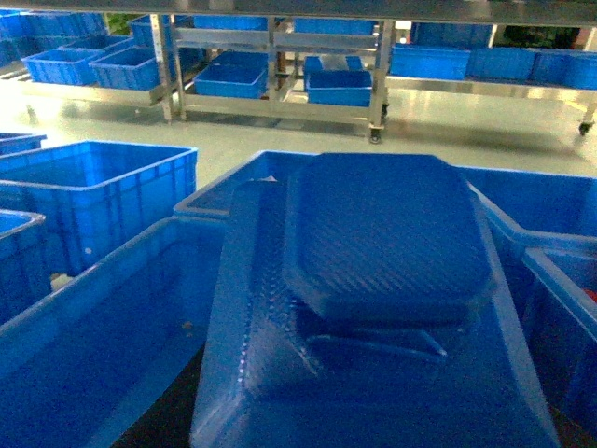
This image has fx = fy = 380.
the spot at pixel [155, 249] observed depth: 43.6 cm.
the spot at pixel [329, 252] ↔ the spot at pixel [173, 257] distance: 43.8 cm.
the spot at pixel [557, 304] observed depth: 37.5 cm.
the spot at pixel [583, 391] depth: 32.6 cm.
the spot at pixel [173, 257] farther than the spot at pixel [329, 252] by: 40.1 cm.
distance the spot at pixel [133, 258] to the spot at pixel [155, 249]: 4.0 cm.
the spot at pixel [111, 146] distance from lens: 96.9 cm.
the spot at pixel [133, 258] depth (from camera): 39.7 cm.
